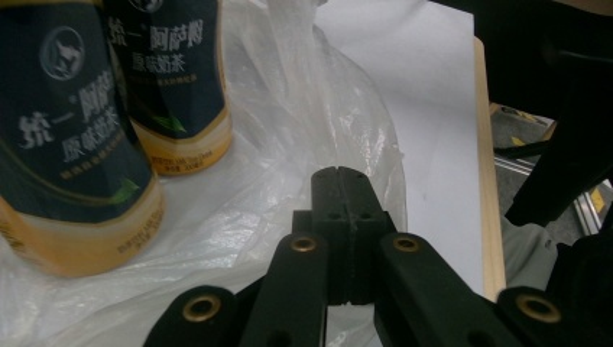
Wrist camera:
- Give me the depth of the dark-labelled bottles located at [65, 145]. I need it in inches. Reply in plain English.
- The depth at the dark-labelled bottles located at [65, 145] is 3.5 in.
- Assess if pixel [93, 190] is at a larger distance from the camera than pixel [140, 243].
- No.
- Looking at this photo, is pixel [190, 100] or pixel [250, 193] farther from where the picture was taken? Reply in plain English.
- Ranking pixel [190, 100] and pixel [250, 193] by depth, the farther comes out as pixel [250, 193].
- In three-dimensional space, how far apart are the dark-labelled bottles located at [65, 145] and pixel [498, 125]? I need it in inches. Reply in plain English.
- The 3D distance between the dark-labelled bottles located at [65, 145] and pixel [498, 125] comes to 58.0 in.
